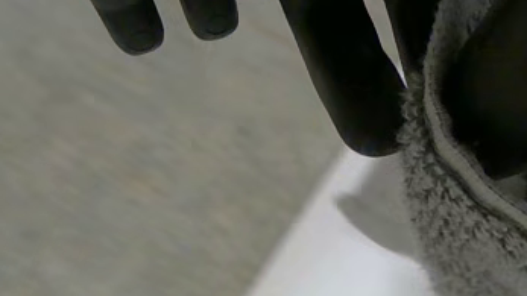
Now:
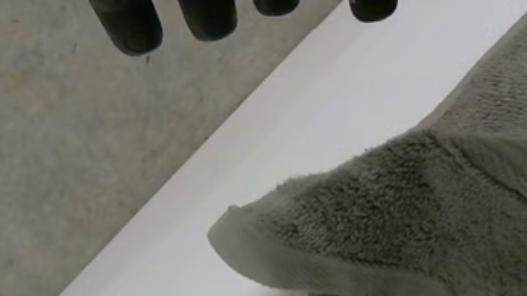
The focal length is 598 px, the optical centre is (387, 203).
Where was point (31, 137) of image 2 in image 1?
[147, 227]
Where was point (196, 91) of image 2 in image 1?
[294, 154]
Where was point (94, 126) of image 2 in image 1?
[204, 206]
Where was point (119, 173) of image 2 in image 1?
[233, 248]
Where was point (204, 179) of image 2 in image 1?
[315, 242]
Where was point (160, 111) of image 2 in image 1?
[262, 180]
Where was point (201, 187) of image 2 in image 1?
[313, 250]
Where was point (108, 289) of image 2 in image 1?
out of view
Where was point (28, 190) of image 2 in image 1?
[151, 278]
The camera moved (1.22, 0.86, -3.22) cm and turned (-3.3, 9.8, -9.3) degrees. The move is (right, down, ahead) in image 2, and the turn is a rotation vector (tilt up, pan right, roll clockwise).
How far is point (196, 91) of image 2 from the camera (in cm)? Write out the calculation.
Same point in image 1: (294, 154)
Lens distortion: small
Corrected for the turn = (294, 154) rotated by (3.3, -9.8, 9.3) degrees = (197, 93)
Shift in y = 93 - 91 = 2 px, too small to triangulate
Estimated depth ≈ 63.5 cm
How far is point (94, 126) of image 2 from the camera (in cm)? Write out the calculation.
Same point in image 1: (204, 206)
Lens distortion: small
Corrected for the turn = (204, 206) rotated by (3.3, -9.8, 9.3) degrees = (89, 130)
Shift in x = 89 - 94 = -5 px, too small to triangulate
Estimated depth ≈ 59.7 cm
